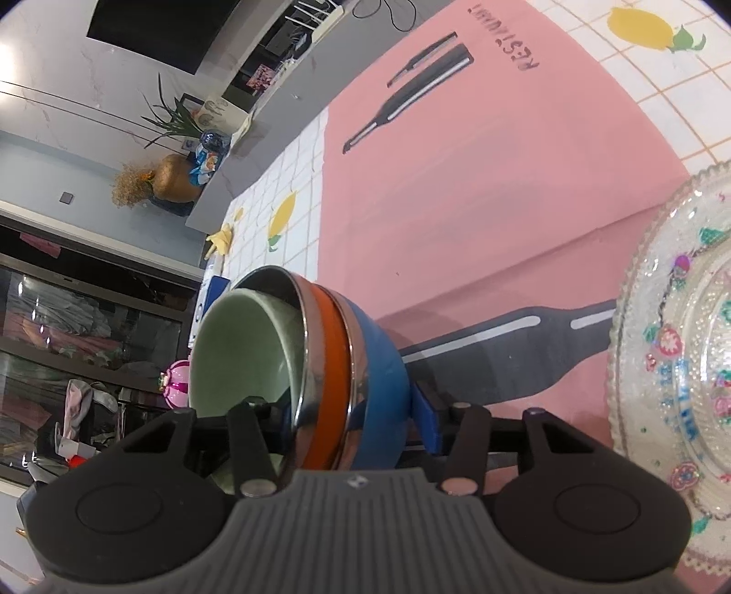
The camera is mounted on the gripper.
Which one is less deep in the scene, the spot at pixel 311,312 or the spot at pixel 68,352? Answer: the spot at pixel 311,312
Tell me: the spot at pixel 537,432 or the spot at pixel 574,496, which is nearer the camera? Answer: the spot at pixel 574,496
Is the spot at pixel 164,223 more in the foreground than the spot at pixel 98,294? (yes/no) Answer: no
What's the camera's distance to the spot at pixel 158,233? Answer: 2.18 m
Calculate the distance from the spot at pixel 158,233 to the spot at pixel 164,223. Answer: 0.10 m
